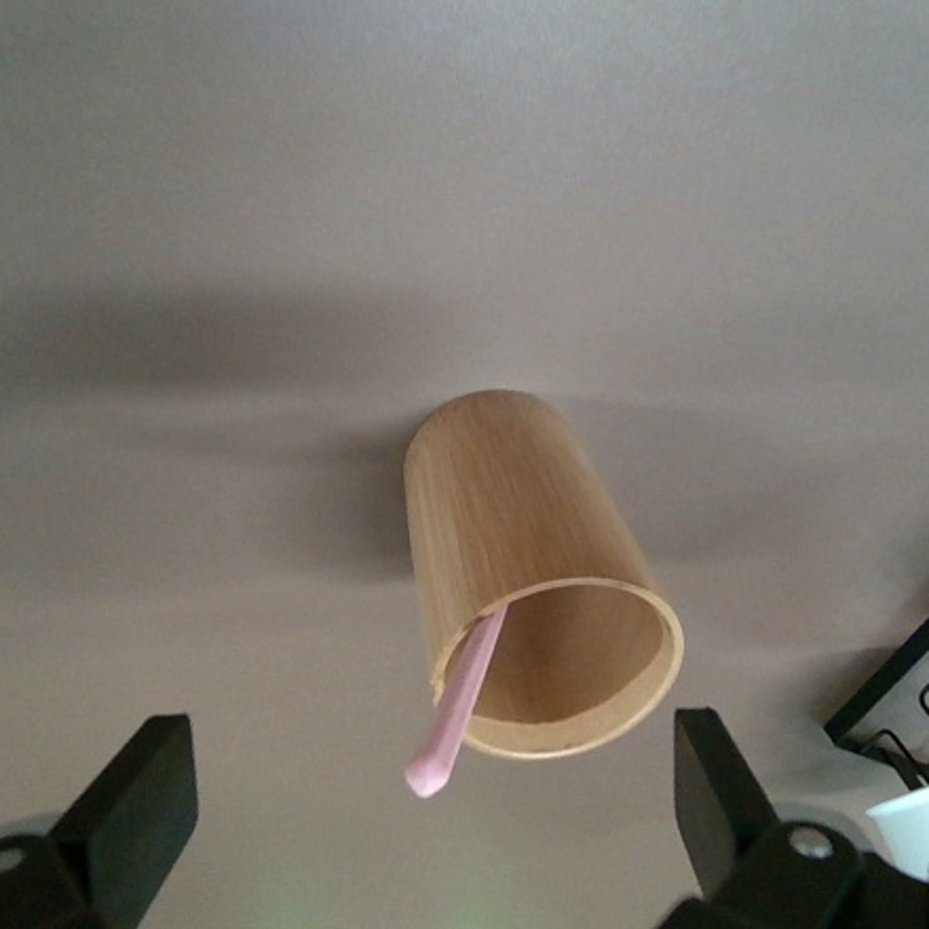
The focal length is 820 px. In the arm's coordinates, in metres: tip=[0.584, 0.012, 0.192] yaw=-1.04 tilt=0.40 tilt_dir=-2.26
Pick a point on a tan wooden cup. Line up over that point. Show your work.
Tan wooden cup: at (526, 550)
Going straight down, the gripper lands at: (388, 354)
Error right in the picture ~ 0.037 m
Error up in the picture ~ -0.028 m
Picture right, in the arm's axes = (cos(yaw), sin(yaw)) = (cos(-1.04), sin(-1.04)) = (0.506, -0.862)
Picture up, in the arm's axes = (-sin(yaw), cos(yaw)) = (0.862, 0.506)
Move = error right * picture right + error up * picture up = 0.037 * (0.506, -0.862) + (-0.028) * (0.862, 0.506) = (-0.005, -0.046) m
New position = tip + move = (0.584, 0.012) + (-0.005, -0.046) = (0.579, -0.034) m
Length of the move = sqrt((-0.005)**2 + (-0.046)**2) = 0.046 m
Lined up before the move (within 0.02 m)? 0.046 >= 0.02, so no
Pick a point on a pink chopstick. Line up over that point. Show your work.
Pink chopstick: at (457, 725)
Going straight down, the gripper lands at: (388, 354)
Error right in the picture ~ 0.006 m
Error up in the picture ~ -0.022 m
Picture right, in the arm's axes = (cos(yaw), sin(yaw)) = (cos(-1.04), sin(-1.04)) = (0.506, -0.862)
Picture up, in the arm's axes = (-sin(yaw), cos(yaw)) = (0.862, 0.506)
Move = error right * picture right + error up * picture up = 0.006 * (0.506, -0.862) + (-0.022) * (0.862, 0.506) = (-0.016, -0.016) m
New position = tip + move = (0.584, 0.012) + (-0.016, -0.016) = (0.568, -0.004) m
Length of the move = sqrt((-0.016)**2 + (-0.016)**2) = 0.023 m
Lined up before the move (within 0.02 m)? 0.023 >= 0.02, so no
